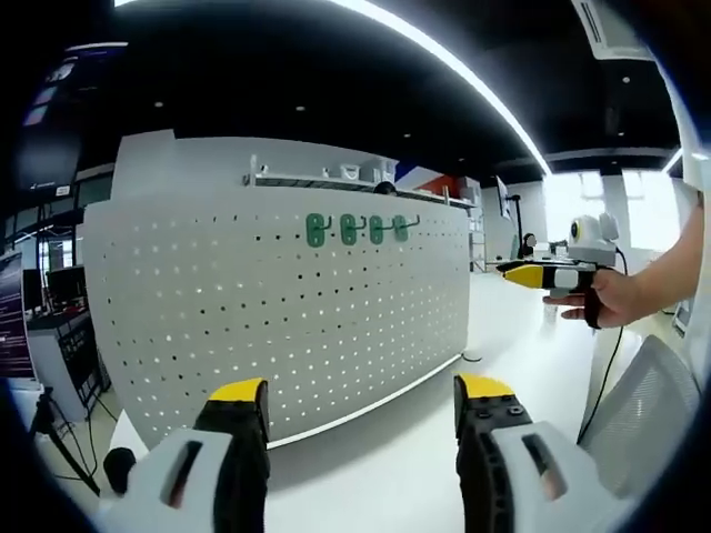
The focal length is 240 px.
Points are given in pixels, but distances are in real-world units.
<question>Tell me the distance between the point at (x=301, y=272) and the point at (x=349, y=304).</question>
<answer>I get 8.8 cm.</answer>
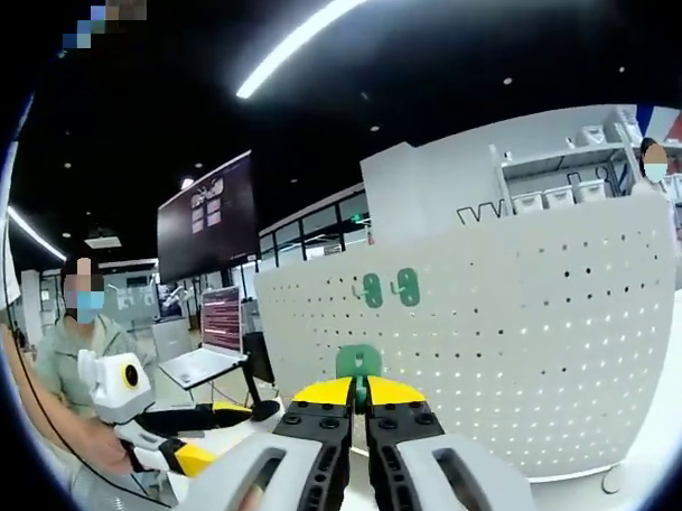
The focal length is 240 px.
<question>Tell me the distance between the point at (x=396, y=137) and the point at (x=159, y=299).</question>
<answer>I get 527.9 cm.</answer>
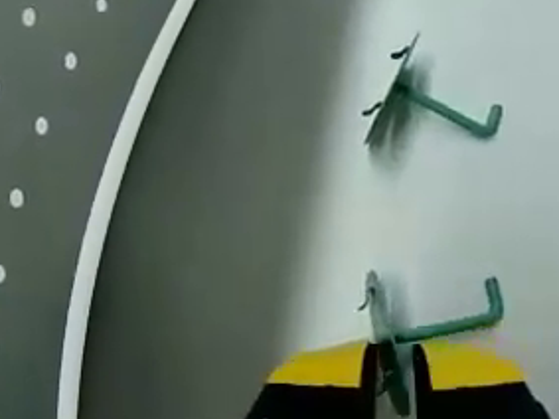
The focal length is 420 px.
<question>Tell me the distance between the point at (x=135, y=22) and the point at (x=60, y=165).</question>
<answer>I get 6.8 cm.</answer>
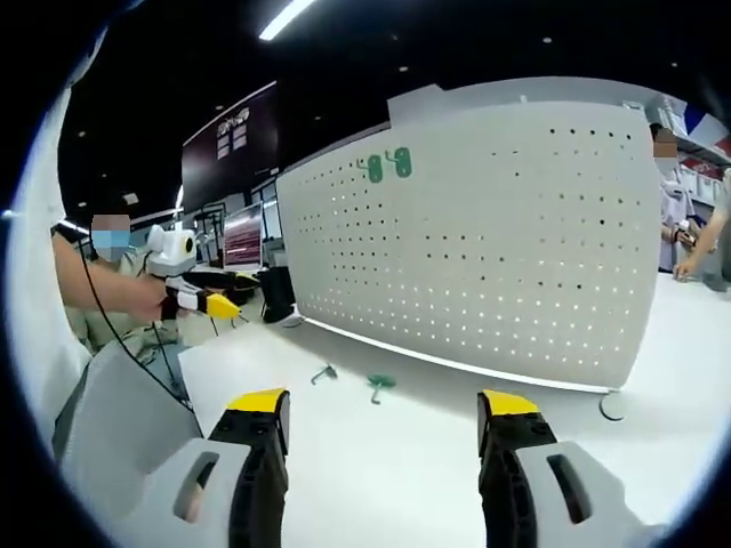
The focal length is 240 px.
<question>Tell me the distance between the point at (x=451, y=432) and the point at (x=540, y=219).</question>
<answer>I get 26.8 cm.</answer>
